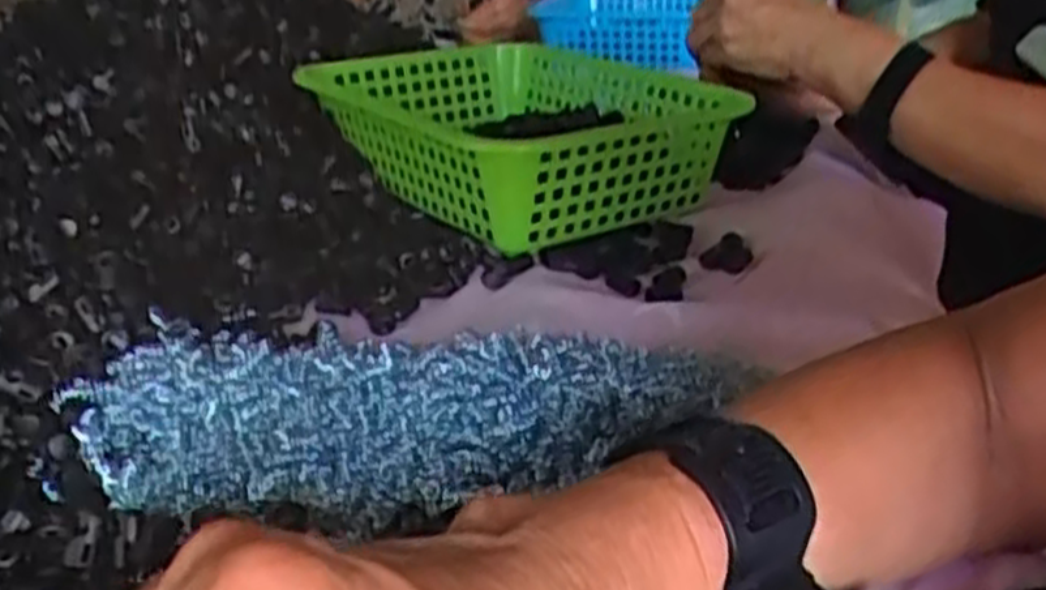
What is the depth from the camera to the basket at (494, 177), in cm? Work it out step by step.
Opposite edges: (323, 109), (753, 109)
True size parallel to the image plane ≈ 31.4 cm
Size in the image = 753 - 323 = 430 px
Focal length ≈ 1040 px
Distance from the camera = focal length × true size / size in the image = 1040 × 31.4 / 430 = 75.9 cm
